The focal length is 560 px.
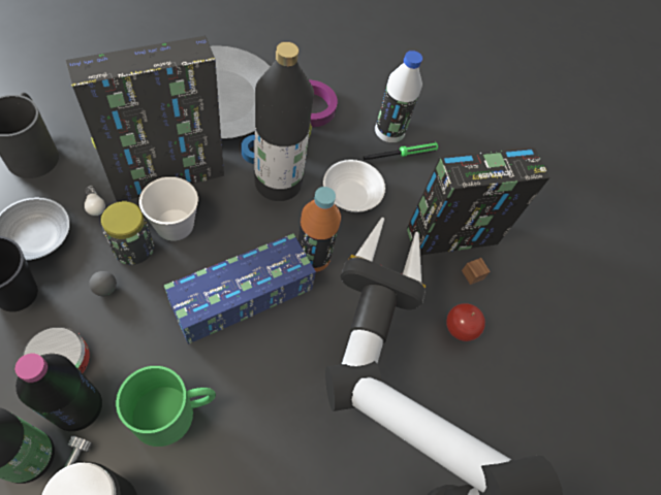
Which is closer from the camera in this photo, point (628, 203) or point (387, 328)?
point (387, 328)

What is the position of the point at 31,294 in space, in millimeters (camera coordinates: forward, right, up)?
(853, -456, -72)

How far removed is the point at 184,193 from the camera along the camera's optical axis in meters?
0.942

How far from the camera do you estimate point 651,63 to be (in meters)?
1.337

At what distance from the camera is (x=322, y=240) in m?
0.863

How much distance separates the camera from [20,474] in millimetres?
704

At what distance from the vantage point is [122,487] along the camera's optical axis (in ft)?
2.189

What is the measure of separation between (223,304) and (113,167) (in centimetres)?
29.1

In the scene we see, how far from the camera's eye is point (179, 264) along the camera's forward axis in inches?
36.72

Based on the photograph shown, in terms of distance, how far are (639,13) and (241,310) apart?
4.246 ft

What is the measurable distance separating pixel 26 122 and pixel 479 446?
35.31 inches

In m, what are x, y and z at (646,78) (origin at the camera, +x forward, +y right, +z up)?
(1.308, 0.741, 0.397)

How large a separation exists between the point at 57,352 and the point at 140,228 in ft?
0.701

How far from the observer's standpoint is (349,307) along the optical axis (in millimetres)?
932

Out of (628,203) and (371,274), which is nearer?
(371,274)

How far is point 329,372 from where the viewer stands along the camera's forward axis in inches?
28.41

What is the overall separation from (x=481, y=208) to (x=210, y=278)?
17.35 inches

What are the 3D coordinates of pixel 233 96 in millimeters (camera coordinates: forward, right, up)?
(1121, -194, 304)

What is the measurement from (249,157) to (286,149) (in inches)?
6.65

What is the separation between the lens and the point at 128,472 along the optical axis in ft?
2.531
